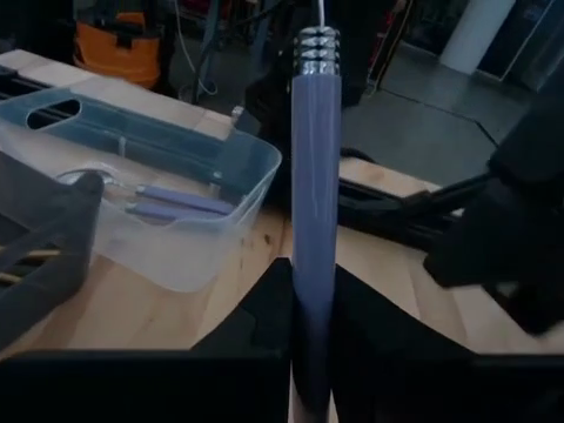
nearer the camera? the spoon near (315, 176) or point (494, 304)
The spoon near (315, 176)

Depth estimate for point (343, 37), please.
31.1 centimetres

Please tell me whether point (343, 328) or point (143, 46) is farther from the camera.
Point (143, 46)

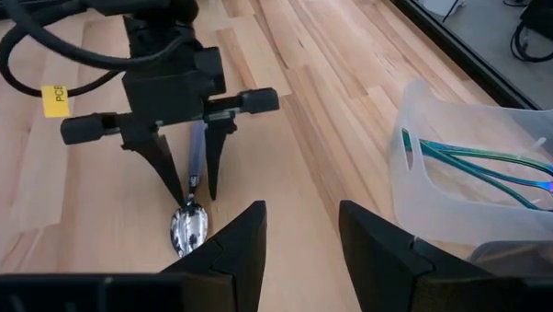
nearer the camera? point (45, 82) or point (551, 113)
Point (551, 113)

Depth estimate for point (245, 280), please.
6.5 centimetres

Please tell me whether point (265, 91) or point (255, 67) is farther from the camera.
Point (255, 67)

